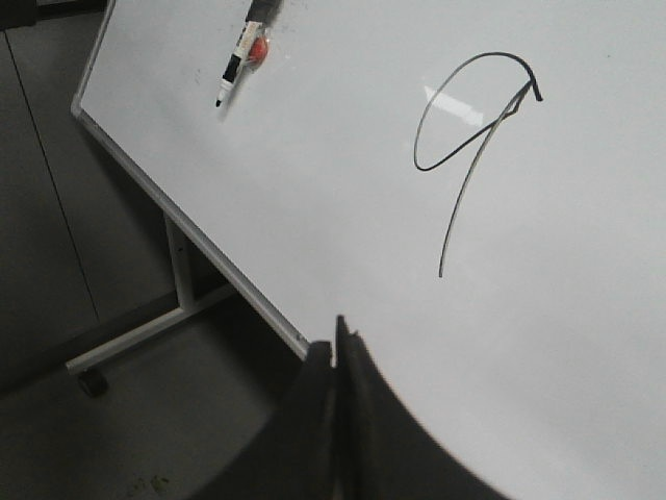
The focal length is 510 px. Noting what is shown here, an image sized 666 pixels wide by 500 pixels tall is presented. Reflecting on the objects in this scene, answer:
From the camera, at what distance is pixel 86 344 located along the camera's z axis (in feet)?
3.958

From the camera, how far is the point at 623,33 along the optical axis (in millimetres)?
338

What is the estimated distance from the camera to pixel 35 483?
103.4 cm

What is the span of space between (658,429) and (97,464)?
108.8 cm

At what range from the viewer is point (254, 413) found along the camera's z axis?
119.9 centimetres

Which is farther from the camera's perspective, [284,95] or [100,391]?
[100,391]

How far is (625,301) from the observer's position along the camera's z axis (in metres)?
0.326

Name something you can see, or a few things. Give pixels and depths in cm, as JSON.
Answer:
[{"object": "wheel", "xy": [91, 383], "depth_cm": 118.0}, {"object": "white stand leg", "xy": [181, 276], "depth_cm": 122.1}, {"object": "marker", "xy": [237, 59], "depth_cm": 54.1}]

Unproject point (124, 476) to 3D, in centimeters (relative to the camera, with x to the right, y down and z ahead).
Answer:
(-42.3, 49.1, 106.6)

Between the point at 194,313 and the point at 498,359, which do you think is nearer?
the point at 498,359

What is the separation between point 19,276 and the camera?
98.4cm

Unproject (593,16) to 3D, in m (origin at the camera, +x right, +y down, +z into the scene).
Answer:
(0.179, -0.150, 0.350)

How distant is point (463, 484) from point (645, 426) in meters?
0.319

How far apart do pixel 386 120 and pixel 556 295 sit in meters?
0.203

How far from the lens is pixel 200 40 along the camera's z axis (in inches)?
24.44

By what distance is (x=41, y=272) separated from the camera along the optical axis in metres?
1.010

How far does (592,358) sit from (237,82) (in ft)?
1.454

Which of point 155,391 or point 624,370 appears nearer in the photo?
point 624,370
